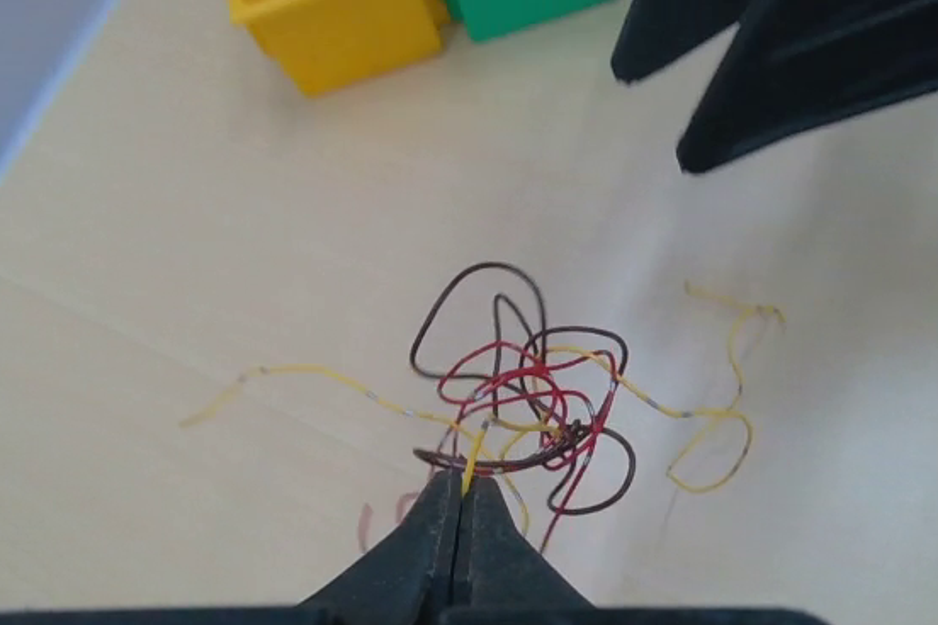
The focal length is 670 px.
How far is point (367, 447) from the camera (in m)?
0.376
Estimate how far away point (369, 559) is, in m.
0.095
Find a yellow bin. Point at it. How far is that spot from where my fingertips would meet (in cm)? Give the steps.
Where the fingertips would meet: at (466, 486), depth ≈ 14.9 cm
Yellow bin: at (330, 43), depth ≈ 41.4 cm
Ahead = object depth − fingertip depth = 41.4 − 14.9 = 26.5 cm
Right of the fingertips ≈ -9.6 cm
Down from the fingertips ≈ -24.9 cm
Straight-line distance = √(ahead² + right² + down²) = √(26.5² + (-9.6)² + (-24.9)²) = 37.6 cm
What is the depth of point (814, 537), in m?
0.316
